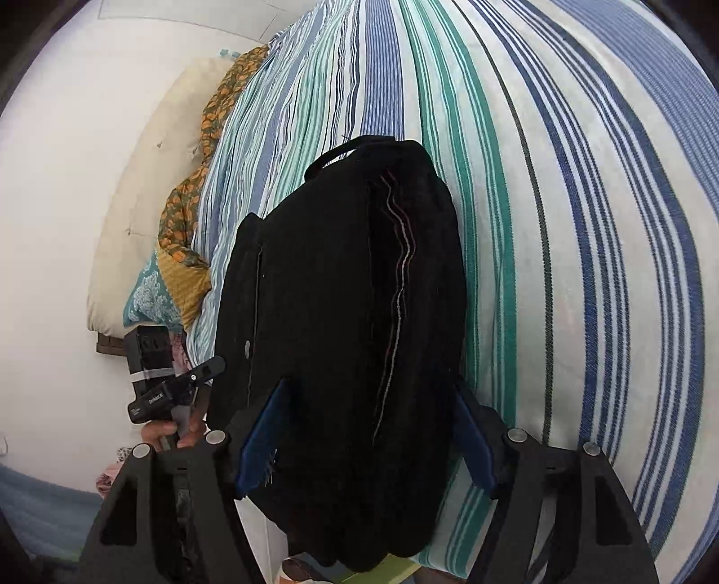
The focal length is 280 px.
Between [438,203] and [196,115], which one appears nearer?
[438,203]

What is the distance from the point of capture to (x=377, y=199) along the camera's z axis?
4.50 inches

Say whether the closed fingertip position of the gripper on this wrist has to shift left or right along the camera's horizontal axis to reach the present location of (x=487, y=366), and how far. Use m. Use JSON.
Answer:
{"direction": "right", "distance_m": 0.050}

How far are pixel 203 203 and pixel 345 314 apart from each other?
0.831 m

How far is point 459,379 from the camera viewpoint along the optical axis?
0.102 m

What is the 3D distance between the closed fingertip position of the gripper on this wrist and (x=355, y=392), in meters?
0.025

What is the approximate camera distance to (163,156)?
839mm

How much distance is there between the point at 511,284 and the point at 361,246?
62mm

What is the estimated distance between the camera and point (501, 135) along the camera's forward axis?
0.341 ft

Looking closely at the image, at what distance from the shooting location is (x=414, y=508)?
0.093 metres

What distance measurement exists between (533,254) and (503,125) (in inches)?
2.88

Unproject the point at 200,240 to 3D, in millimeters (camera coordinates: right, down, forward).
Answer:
(-489, -204, 710)

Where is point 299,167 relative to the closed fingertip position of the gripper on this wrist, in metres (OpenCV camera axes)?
(-0.079, -0.211, 0.176)

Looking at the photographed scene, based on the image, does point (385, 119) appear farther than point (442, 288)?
Yes

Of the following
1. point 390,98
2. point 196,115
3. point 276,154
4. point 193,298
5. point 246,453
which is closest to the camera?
point 246,453

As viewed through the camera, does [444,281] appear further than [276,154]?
No

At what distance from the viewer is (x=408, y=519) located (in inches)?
3.64

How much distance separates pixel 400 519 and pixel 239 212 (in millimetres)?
588

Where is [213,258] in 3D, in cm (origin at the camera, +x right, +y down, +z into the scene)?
(-40.5, -13.3, 66.2)

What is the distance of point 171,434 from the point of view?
9.56 inches

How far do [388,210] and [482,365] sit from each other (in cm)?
7.7

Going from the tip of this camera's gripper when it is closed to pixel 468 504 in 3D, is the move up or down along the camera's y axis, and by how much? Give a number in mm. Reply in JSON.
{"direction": "down", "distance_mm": 48}

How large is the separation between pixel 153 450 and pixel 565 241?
0.158 meters

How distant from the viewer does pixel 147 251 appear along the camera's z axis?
2.732 feet

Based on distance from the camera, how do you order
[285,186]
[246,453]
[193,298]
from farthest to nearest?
[193,298] > [285,186] > [246,453]

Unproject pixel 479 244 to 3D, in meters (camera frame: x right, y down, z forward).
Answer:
(0.051, -0.028, 0.111)

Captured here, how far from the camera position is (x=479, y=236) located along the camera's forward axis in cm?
11.1
